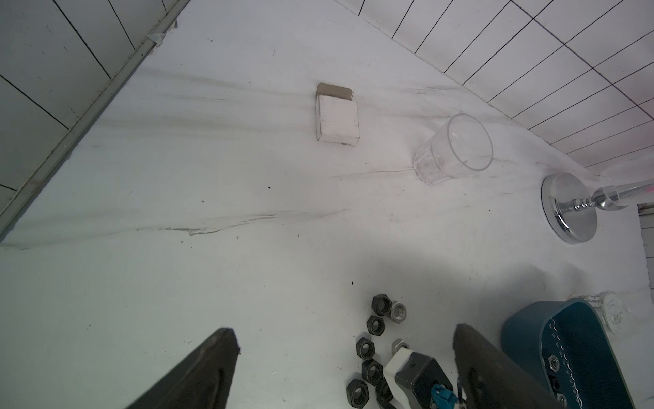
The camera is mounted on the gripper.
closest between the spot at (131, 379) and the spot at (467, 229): the spot at (131, 379)
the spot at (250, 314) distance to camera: 10.2 inches
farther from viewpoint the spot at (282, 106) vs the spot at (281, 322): the spot at (282, 106)
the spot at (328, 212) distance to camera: 12.6 inches
